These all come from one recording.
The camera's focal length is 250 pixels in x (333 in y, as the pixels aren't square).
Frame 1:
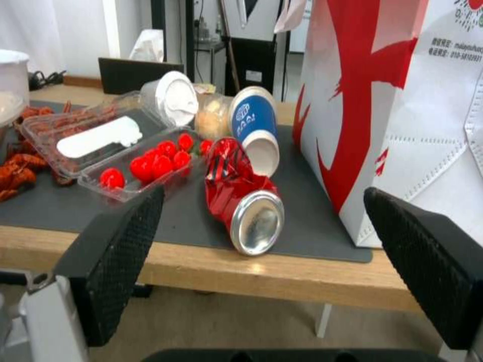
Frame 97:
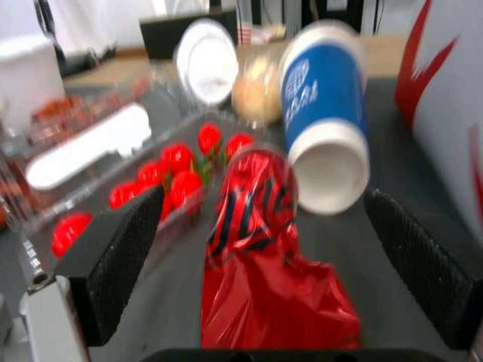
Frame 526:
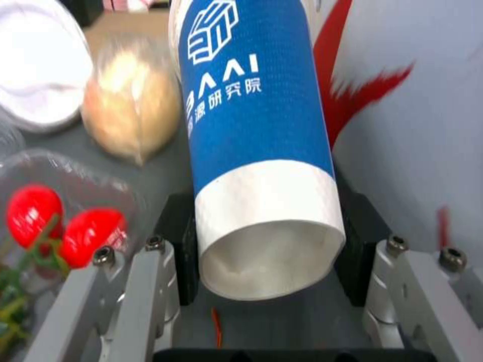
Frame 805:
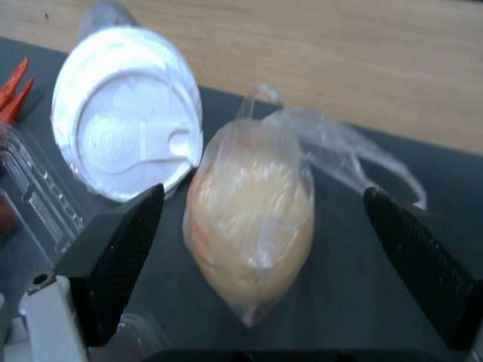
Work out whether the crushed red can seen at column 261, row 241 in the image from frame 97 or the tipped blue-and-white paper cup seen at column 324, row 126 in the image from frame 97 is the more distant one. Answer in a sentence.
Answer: As for the crushed red can seen at column 261, row 241 in the image from frame 97 and the tipped blue-and-white paper cup seen at column 324, row 126 in the image from frame 97, the farther away is the tipped blue-and-white paper cup.
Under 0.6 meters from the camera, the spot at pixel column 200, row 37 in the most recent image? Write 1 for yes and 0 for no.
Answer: 1
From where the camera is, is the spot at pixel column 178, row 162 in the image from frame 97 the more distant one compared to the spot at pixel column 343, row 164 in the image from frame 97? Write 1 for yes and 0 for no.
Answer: 1
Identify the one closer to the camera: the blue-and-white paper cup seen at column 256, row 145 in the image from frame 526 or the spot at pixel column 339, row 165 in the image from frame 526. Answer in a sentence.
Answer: Of the two, the blue-and-white paper cup seen at column 256, row 145 in the image from frame 526 and the spot at pixel column 339, row 165 in the image from frame 526, the one nearest the camera is the blue-and-white paper cup seen at column 256, row 145 in the image from frame 526.
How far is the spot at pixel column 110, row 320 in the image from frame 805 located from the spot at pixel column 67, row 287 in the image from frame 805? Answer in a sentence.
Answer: In the real scene, the spot at pixel column 110, row 320 in the image from frame 805 and the spot at pixel column 67, row 287 in the image from frame 805 are separated by 0.017 meters, point to point.
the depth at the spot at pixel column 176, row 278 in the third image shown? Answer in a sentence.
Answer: The spot at pixel column 176, row 278 in the third image shown lies at roughly 0.088 meters from the camera.
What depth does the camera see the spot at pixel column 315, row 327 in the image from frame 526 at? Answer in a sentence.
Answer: The spot at pixel column 315, row 327 in the image from frame 526 sits 0.130 meters from the camera.
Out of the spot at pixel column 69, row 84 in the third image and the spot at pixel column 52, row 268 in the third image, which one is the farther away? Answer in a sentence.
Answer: As for the spot at pixel column 69, row 84 in the third image and the spot at pixel column 52, row 268 in the third image, the farther away is the spot at pixel column 69, row 84 in the third image.
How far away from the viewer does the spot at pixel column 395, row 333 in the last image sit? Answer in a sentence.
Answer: The spot at pixel column 395, row 333 in the last image has a depth from the camera of 0.147 meters.
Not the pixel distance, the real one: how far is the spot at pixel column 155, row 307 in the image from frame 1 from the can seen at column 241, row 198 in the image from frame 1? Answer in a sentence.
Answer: In the real scene, the spot at pixel column 155, row 307 in the image from frame 1 and the can seen at column 241, row 198 in the image from frame 1 are separated by 0.983 meters, point to point.
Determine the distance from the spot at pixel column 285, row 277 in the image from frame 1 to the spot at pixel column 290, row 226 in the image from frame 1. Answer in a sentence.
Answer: The actual distance between the spot at pixel column 285, row 277 in the image from frame 1 and the spot at pixel column 290, row 226 in the image from frame 1 is close to 0.067 meters.
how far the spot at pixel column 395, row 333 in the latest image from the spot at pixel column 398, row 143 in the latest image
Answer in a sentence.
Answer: The distance from the spot at pixel column 395, row 333 in the latest image to the spot at pixel column 398, row 143 in the latest image is 0.128 meters.
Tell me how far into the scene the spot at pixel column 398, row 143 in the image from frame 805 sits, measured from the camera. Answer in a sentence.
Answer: The camera depth at the spot at pixel column 398, row 143 in the image from frame 805 is 0.217 meters.
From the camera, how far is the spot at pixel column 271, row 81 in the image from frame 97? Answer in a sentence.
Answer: Looking through the camera, the spot at pixel column 271, row 81 in the image from frame 97 is about 0.295 meters away.
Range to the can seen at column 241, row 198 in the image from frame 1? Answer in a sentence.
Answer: The can seen at column 241, row 198 in the image from frame 1 sits 0.230 meters from the camera.
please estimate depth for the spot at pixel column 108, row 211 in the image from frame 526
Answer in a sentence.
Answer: From the lens, the spot at pixel column 108, row 211 in the image from frame 526 is about 0.143 meters away.
